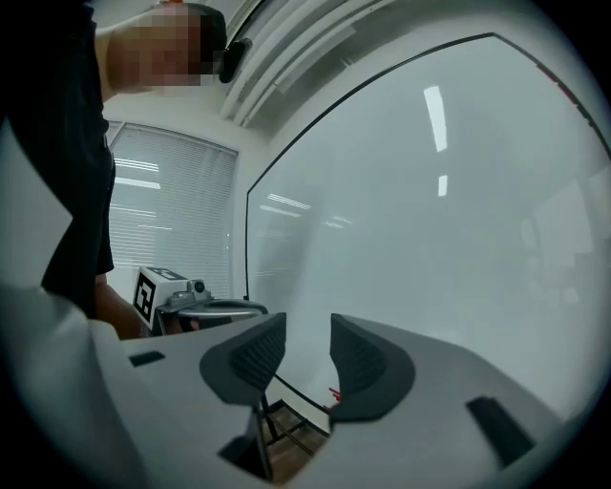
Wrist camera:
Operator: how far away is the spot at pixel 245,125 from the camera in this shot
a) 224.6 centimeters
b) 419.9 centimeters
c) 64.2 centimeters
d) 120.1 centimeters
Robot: d
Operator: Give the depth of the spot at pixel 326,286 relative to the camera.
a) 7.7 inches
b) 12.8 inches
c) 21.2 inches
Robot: b
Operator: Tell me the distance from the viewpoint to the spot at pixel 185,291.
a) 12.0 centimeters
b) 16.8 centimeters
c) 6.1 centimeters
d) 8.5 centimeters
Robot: b
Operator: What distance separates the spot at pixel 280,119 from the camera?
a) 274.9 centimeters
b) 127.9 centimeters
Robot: b
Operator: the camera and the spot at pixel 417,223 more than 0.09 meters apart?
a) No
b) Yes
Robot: b
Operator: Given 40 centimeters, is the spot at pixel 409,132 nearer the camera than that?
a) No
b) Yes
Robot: b
